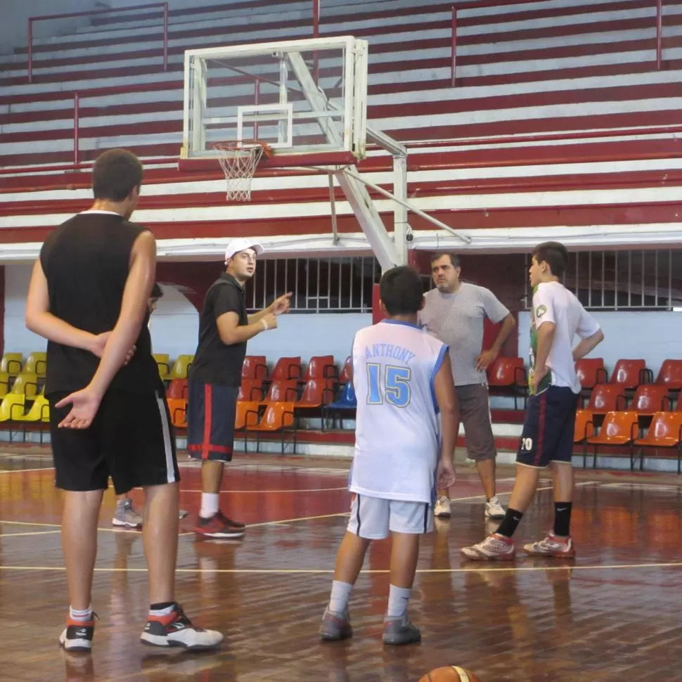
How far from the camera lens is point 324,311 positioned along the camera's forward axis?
17.9 meters

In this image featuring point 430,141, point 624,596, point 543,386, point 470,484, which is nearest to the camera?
point 624,596

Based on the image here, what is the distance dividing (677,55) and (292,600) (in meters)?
13.0

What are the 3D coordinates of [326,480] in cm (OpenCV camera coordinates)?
(-15, 143, 1162)

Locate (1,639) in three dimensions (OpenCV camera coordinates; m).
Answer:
(-1.35, 1.19, 4.52)

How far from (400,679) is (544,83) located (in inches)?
533

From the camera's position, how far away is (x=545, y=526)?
8.09 m

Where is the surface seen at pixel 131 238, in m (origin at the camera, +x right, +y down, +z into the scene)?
(-0.81, -0.40, 4.42)

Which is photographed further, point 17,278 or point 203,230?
point 17,278

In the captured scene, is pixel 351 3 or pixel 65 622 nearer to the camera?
pixel 65 622

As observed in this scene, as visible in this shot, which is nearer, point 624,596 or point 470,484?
point 624,596

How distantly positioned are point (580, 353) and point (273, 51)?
7.38 m

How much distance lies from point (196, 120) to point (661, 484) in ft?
21.9

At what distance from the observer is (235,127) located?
12984 millimetres

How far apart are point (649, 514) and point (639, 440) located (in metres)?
3.90

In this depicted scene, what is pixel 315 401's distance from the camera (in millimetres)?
15828

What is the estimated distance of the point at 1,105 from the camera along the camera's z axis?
20.9 metres

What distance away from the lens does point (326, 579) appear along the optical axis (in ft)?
19.5

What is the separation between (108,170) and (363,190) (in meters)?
9.55

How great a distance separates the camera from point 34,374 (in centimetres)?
1861

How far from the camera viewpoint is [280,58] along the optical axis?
13.4 m

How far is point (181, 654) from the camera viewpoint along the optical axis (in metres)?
4.35

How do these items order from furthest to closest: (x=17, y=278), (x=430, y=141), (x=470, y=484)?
(x=17, y=278)
(x=430, y=141)
(x=470, y=484)
